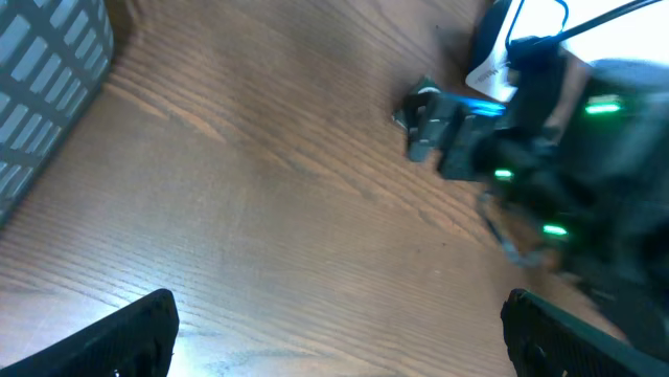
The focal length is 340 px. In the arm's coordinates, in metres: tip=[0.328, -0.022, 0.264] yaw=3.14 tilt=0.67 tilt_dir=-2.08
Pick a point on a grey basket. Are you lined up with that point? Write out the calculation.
Grey basket: at (56, 36)
Going straight down, the gripper lands at: (239, 249)
Error right in the picture ≈ -0.123 m
Error up in the picture ≈ 0.135 m
Picture right, in the arm's axes = (cos(yaw), sin(yaw)) = (cos(3.14), sin(3.14)) = (-1.000, 0.002)
Picture up, in the arm's axes = (-sin(yaw), cos(yaw)) = (-0.002, -1.000)
Move = error right × picture right + error up × picture up = -0.123 × (-1.000, 0.002) + 0.135 × (-0.002, -1.000) = (0.123, -0.135) m
Goal = tip + move = (0.328, -0.022) + (0.123, -0.135) = (0.451, -0.157) m
Distance to move = √(0.123² + (-0.135)²) = 0.183 m
Lined up (within 0.02 m)? 0.183 ≥ 0.02, so no
